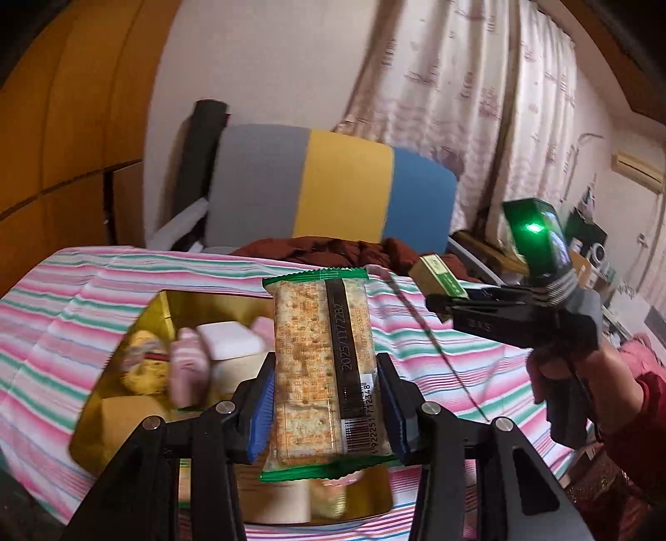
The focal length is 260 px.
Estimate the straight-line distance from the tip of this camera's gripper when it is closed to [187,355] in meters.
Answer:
0.18

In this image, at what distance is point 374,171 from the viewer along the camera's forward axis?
0.98 m

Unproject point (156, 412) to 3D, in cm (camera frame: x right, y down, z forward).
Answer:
(-15.3, 10.9, 17.3)

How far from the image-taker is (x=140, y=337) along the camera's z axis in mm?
217

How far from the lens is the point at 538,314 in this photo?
4.96 inches

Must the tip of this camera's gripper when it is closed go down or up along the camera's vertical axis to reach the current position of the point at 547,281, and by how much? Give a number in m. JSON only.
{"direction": "up", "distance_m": 0.041}

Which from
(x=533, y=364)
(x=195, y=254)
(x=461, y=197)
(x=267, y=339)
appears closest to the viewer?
(x=533, y=364)

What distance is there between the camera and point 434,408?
7.2cm

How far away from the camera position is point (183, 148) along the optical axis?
91.3 centimetres

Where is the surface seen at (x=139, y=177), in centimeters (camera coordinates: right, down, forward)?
(-97.5, -58.9, 96.6)

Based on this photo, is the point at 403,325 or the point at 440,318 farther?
the point at 403,325

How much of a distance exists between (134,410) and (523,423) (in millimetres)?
489

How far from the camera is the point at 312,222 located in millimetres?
1013

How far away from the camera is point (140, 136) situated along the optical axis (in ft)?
2.78

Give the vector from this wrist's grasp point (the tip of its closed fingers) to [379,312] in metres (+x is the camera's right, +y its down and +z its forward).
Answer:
(0.097, 0.006, 0.336)

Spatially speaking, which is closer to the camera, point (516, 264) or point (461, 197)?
point (516, 264)

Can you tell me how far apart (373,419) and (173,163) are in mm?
1440

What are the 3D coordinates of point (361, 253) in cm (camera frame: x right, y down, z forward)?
(13.2, -14.3, 96.6)

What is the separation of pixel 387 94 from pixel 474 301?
1211 mm

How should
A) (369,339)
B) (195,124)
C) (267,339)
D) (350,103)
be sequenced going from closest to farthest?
(369,339) → (267,339) → (195,124) → (350,103)

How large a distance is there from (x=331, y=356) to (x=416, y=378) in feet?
0.89

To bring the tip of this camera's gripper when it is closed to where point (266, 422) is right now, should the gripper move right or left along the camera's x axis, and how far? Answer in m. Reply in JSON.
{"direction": "left", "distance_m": 0.021}

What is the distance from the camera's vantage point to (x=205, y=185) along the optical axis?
0.96 m

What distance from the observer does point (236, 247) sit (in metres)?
1.00

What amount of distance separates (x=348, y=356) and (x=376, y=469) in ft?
0.45

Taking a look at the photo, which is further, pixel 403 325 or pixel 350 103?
pixel 350 103

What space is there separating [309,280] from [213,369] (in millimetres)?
171
